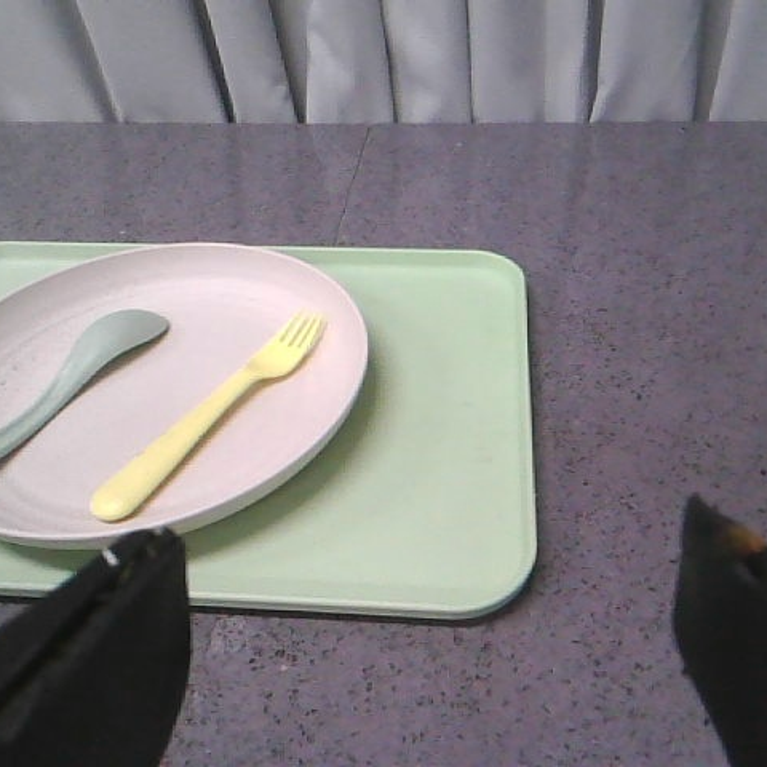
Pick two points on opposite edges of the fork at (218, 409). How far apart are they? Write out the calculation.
True size ≈ 15.8 cm
Opposite edges: (96, 517), (322, 319)
Apparent size = sqrt((322 - 96)^2 + (517 - 319)^2) = 300 px
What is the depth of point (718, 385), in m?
0.416
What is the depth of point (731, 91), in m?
0.665
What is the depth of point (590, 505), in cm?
35.6
